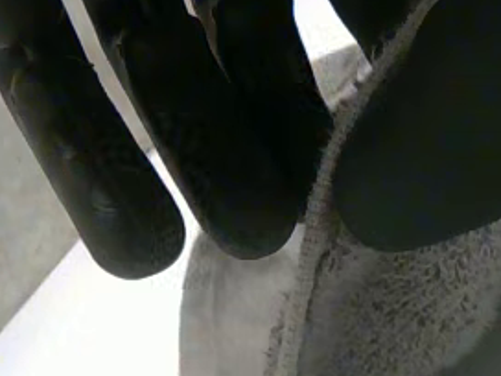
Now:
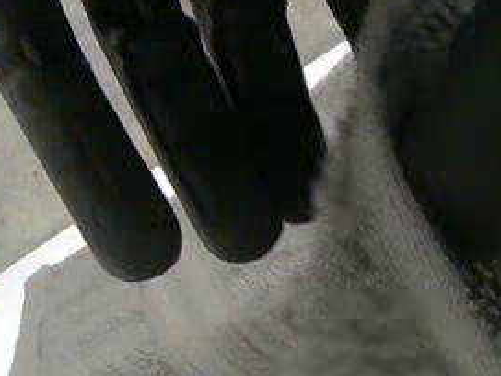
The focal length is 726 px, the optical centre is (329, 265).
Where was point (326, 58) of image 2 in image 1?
hidden
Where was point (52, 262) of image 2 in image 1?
[34, 324]
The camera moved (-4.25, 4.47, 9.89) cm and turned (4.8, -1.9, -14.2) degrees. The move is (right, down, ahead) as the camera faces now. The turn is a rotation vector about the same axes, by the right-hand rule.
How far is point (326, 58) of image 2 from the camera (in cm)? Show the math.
In image 1: hidden, so can't triangulate
Estimated depth ≈ 66.3 cm
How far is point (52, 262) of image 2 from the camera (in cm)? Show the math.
In image 1: (34, 324)
Lens distortion: small
With the camera's turn undone = (34, 324) rotated by (-4.8, 1.9, 14.2) degrees = (47, 313)
Shift in y = 313 - 262 = 51 px
Pixels from centre = 313 - 265 = 48 px
Depth = (focal length × move down - pixels from centre × move ahead) / shift = (726 × 4.47 - 48 × 9.89) / 51 = (3245.22 - 474.72) / 51 = 2770.5 / 51 = 54.3 cm
